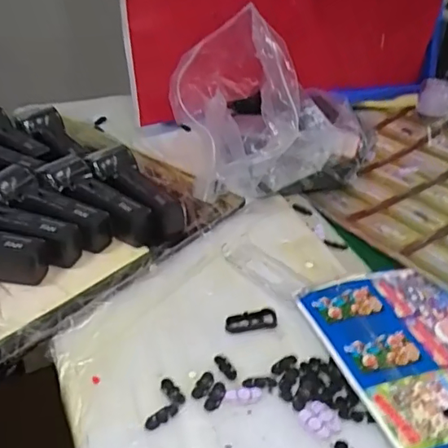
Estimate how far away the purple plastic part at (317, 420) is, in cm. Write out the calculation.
Edge pixels: (303, 408), (338, 432)
Actual size ≈ 3.5 cm
Size in pixels = √((338 - 303)² + (432 - 408)²) = 42 px
Focal length ≈ 540 px
Distance from the camera = focal length · actual size / size in pixels = 540 · 3.5 / 42 = 45.0 cm
